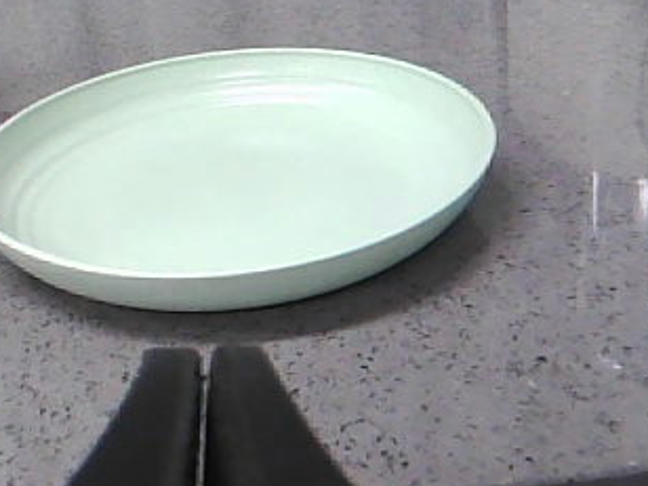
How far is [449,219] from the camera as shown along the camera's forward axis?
348mm

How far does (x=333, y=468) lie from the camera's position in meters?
0.093

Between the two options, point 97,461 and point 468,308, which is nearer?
point 97,461

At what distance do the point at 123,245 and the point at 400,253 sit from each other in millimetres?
102

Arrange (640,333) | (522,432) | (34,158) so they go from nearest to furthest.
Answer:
(522,432)
(640,333)
(34,158)

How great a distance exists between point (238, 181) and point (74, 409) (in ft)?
0.446

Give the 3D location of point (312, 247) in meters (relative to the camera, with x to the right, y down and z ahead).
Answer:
(-0.004, 0.002, 0.363)

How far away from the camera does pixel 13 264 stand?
37.7 cm

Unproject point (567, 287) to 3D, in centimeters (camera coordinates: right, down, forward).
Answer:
(7.7, 1.4, 34.7)

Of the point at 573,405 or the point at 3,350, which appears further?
the point at 3,350

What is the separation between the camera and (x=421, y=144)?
40.9cm

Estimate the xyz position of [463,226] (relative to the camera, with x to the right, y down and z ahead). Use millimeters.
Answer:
(50, -6, 383)

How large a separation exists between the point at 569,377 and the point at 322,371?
69 mm

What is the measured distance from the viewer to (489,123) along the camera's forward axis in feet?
1.271

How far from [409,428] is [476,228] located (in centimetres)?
11.0

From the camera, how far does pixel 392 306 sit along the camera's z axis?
342 millimetres

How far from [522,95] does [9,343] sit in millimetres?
265

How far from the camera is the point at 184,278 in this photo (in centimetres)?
30.8

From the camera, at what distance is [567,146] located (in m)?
0.438

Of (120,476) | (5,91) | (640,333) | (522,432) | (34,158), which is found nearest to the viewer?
(120,476)

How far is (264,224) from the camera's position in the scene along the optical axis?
0.381 m

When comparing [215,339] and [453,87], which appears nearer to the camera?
[215,339]

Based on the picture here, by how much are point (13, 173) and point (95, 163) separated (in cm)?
3.7
